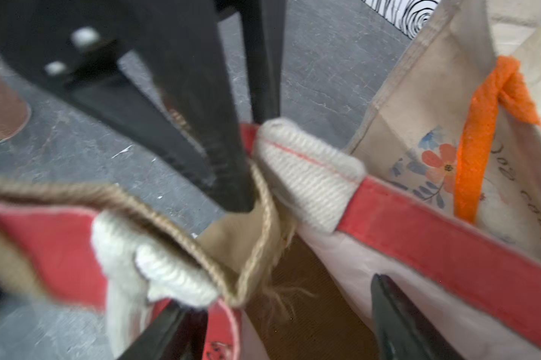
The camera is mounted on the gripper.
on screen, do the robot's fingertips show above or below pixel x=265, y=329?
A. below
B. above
B.
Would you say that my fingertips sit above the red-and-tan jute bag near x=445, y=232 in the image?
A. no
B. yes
A.
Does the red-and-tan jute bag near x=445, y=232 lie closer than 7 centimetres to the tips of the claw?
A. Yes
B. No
A.
